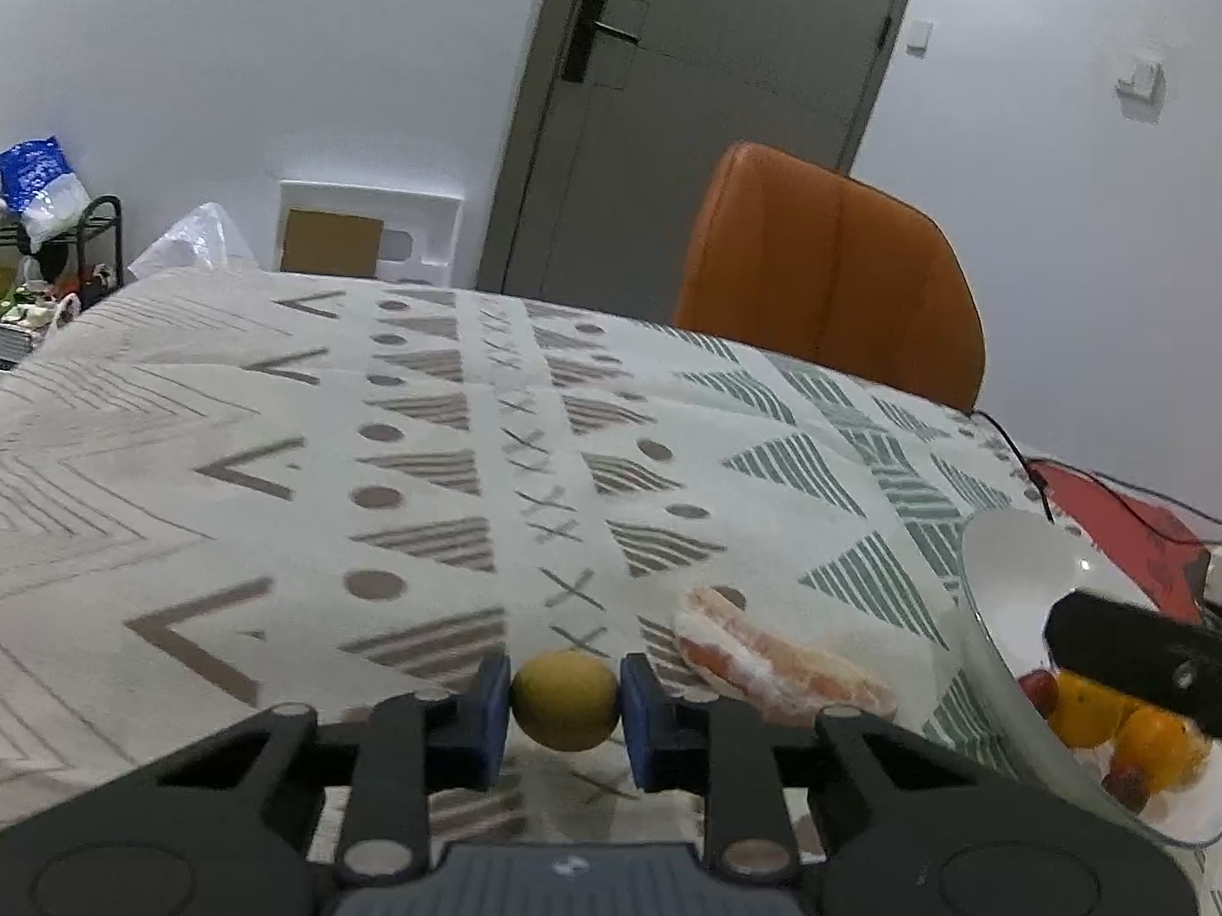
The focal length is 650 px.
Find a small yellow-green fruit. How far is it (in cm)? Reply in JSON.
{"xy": [563, 694], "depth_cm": 12.9}
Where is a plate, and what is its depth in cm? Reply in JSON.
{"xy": [1020, 564], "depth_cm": 27.7}
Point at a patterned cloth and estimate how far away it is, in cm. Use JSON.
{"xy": [239, 494], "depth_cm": 21.2}
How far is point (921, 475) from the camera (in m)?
0.373
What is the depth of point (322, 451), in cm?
24.4
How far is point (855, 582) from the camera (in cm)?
26.3
